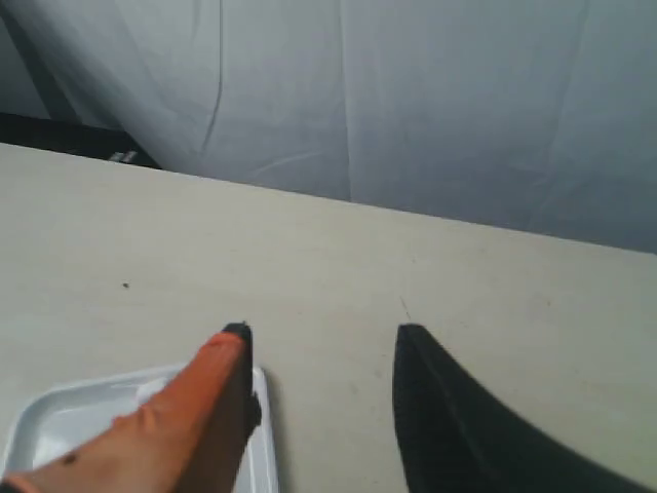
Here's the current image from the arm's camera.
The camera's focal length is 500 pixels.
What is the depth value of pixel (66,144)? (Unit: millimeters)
Depth: 1011 millimeters.

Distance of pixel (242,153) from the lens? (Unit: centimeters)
Maybe 74.7 centimeters.

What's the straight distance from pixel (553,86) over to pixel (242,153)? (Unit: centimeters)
Somewhere around 42.1 centimeters.

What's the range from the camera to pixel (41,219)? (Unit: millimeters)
I'd estimate 574 millimeters.

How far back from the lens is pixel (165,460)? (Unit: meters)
It's roughly 0.064 meters from the lens.

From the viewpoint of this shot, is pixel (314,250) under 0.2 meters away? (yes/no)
no

